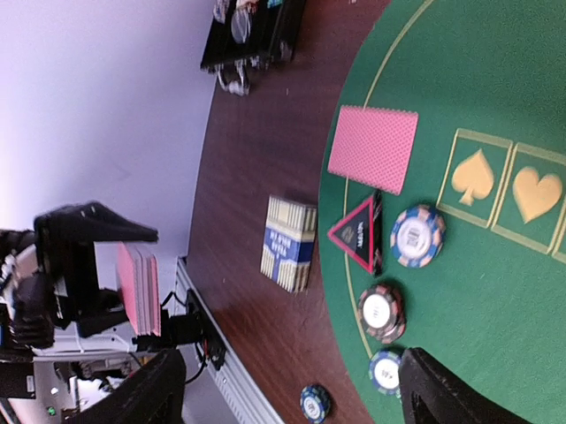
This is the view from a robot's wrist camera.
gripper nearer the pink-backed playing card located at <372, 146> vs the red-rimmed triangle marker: the red-rimmed triangle marker
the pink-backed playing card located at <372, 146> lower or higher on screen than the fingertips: higher
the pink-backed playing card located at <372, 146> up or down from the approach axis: up
